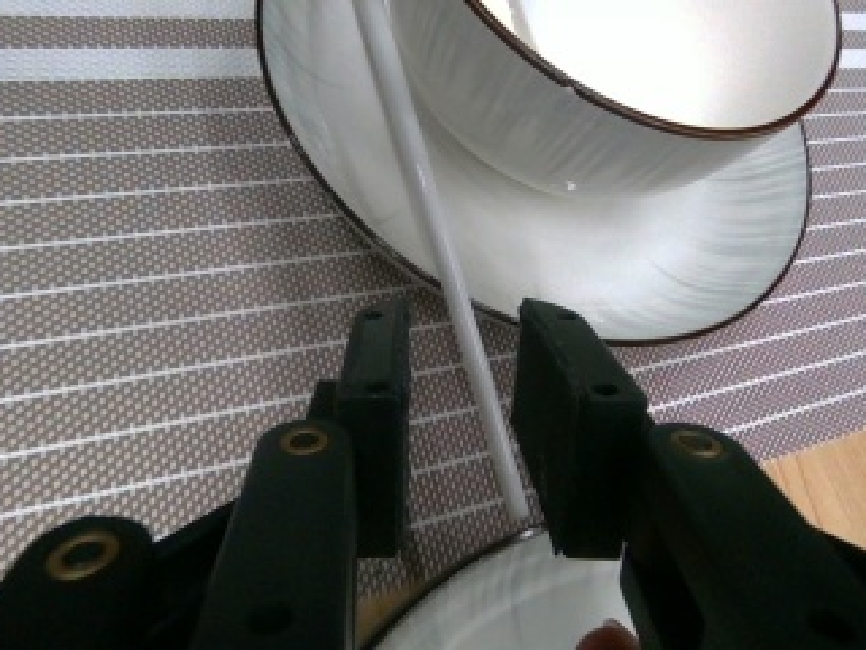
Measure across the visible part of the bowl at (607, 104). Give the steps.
Physical size ≈ 9.1 cm
Opposite edges: (420, 98), (818, 98)
Size in pixels = 818 − 420 = 398 px
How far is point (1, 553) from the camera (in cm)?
12.4
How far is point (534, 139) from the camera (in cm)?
13.2
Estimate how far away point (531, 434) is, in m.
0.09
